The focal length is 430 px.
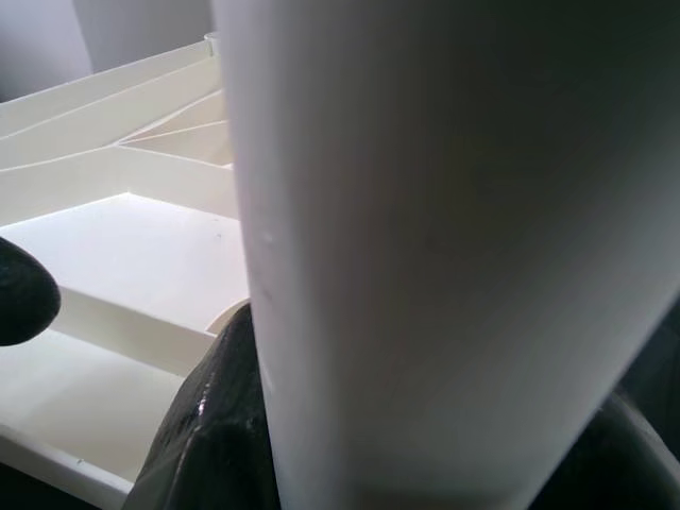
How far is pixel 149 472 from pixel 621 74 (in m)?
0.072

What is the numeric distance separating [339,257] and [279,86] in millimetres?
21

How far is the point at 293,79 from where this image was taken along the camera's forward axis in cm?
4.8

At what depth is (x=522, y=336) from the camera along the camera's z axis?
0.051 metres

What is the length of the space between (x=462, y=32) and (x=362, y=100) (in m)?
0.011

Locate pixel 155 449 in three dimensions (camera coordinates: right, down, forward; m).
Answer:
(-0.026, 0.029, 0.061)

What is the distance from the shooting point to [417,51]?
4.2 cm

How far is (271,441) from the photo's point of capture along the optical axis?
60 mm

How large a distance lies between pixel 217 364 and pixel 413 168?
0.041m

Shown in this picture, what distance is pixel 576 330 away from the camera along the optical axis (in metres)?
0.052

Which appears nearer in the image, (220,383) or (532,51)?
(532,51)

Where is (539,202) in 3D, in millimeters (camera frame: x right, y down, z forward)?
(21, -5, 45)

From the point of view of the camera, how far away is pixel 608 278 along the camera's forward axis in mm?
49

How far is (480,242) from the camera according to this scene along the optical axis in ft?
0.153

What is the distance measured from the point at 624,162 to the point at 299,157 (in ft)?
0.114

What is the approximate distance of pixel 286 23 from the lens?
4.7 centimetres

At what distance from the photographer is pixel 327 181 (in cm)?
5.0

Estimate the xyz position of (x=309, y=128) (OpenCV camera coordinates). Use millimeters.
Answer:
(-3, -14, 49)
